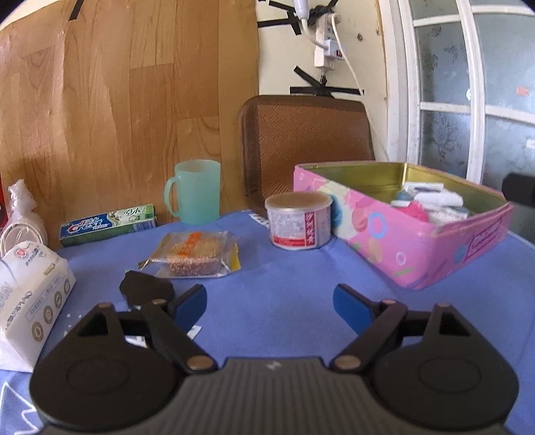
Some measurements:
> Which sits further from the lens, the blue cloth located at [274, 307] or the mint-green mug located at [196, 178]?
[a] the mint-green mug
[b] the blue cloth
a
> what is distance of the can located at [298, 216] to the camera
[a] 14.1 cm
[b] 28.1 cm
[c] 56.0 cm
b
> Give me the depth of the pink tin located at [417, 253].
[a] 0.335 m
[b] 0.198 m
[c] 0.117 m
b
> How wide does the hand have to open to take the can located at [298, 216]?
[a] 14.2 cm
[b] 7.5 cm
b
